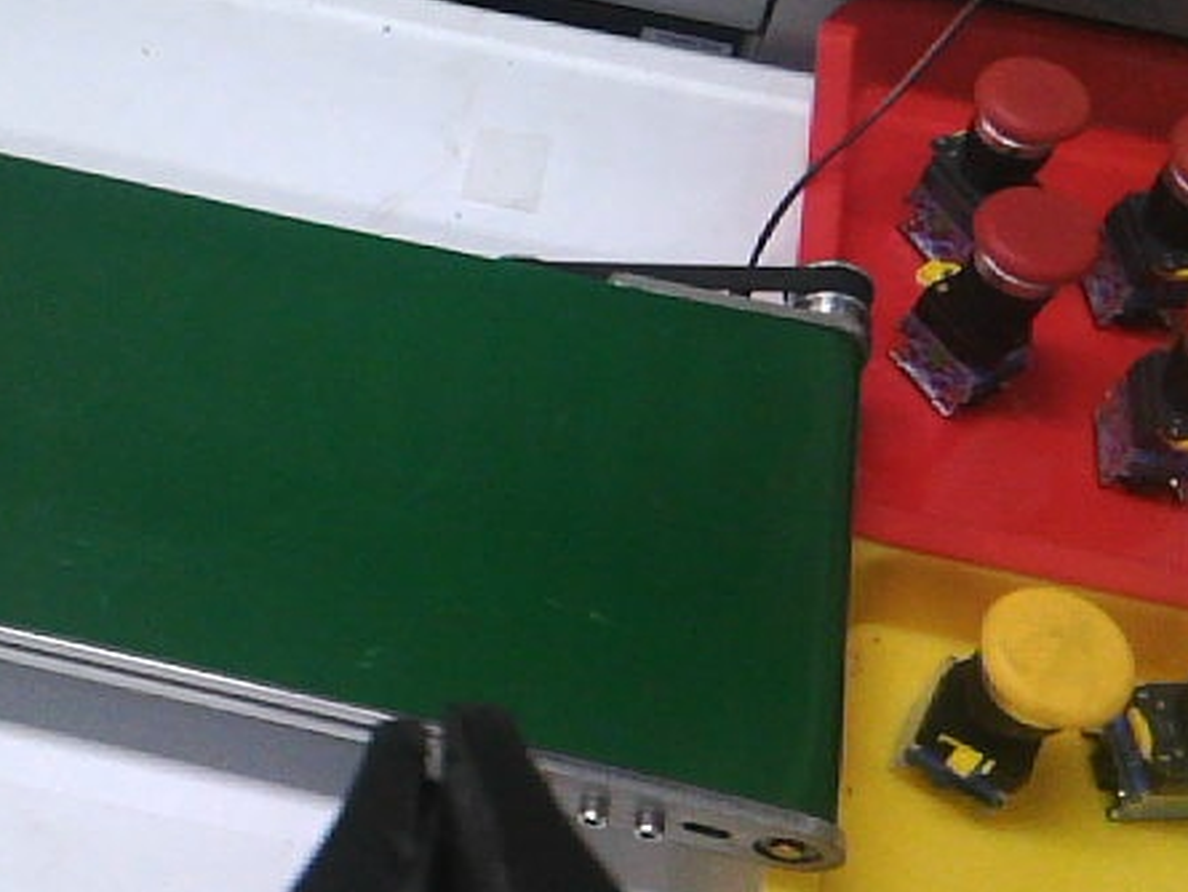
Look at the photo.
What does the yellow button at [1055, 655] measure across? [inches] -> Roughly 1.4 inches
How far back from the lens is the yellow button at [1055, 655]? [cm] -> Roughly 32.8 centimeters
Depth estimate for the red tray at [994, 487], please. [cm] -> Roughly 44.4 centimeters
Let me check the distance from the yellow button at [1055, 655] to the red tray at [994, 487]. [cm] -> Roughly 12.7 centimeters
